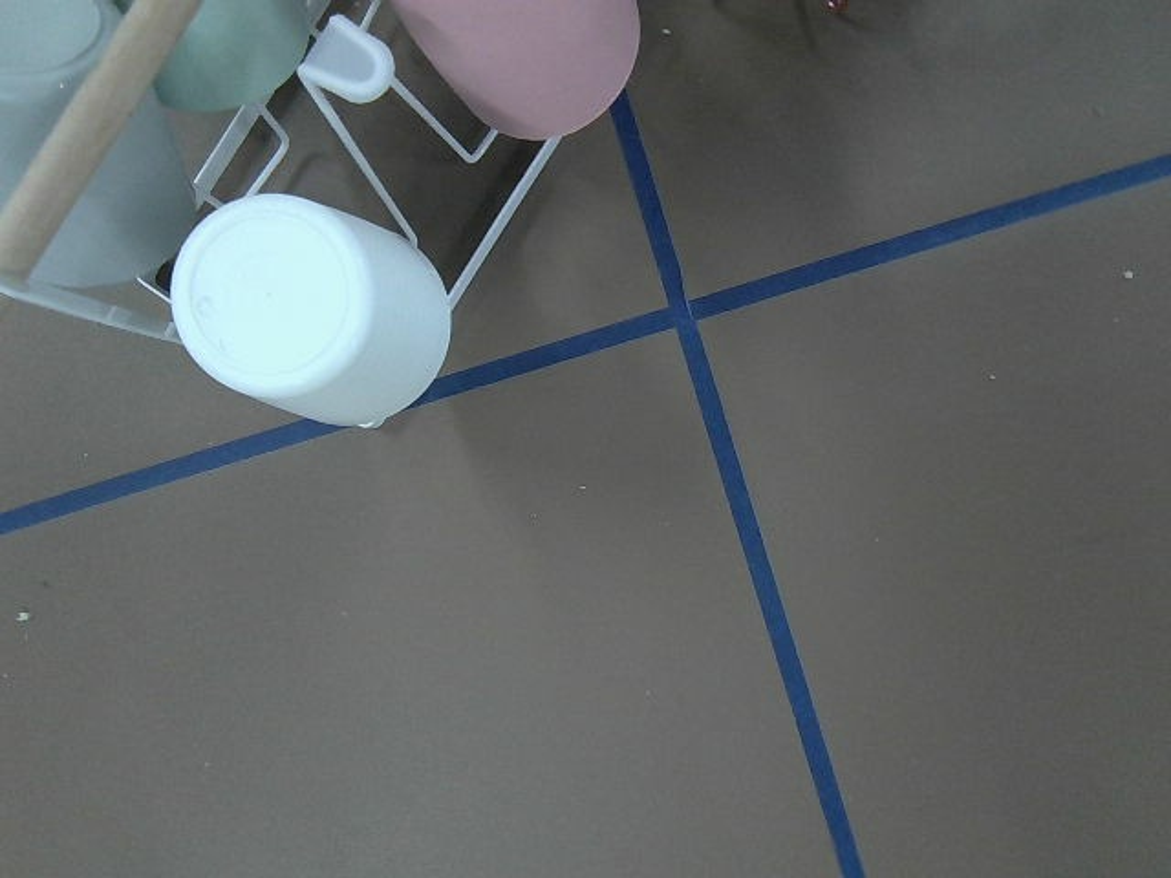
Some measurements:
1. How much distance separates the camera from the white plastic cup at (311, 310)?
roughly 236 mm
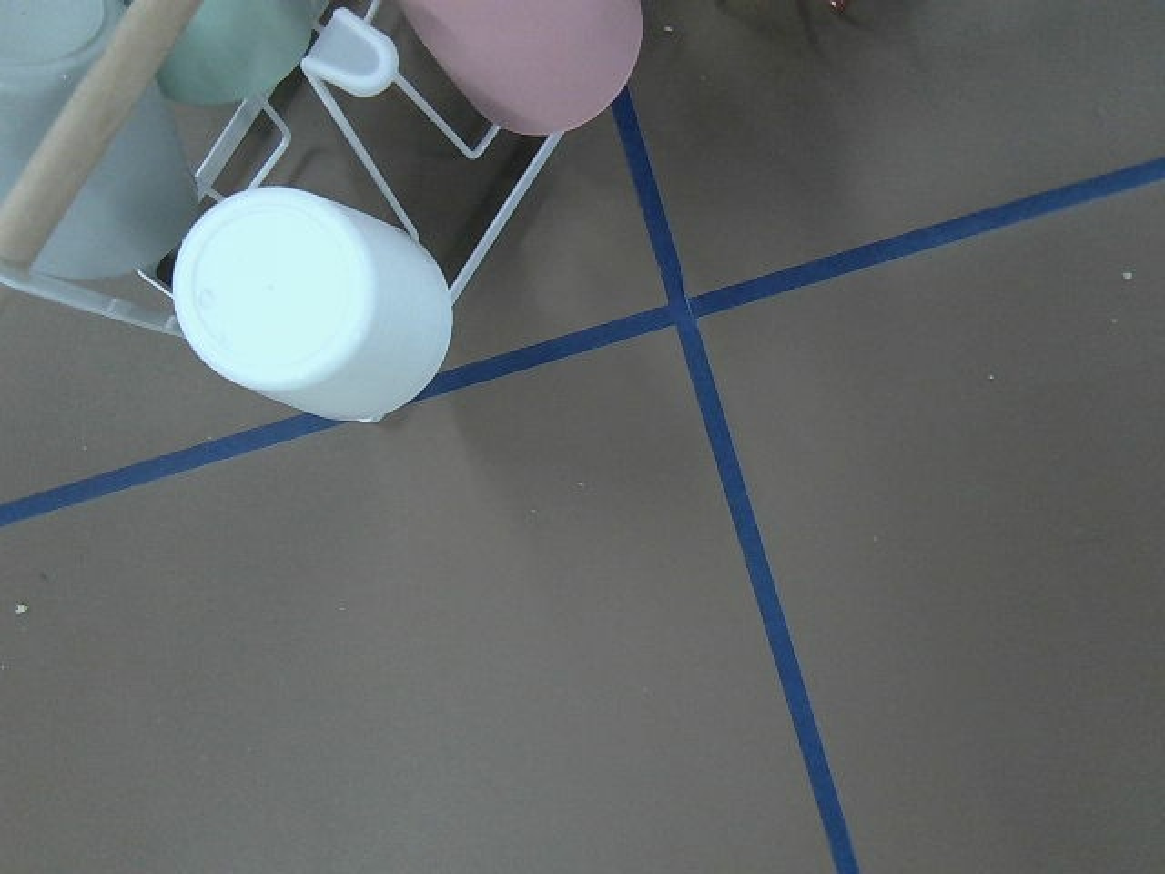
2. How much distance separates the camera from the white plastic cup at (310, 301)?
roughly 235 mm
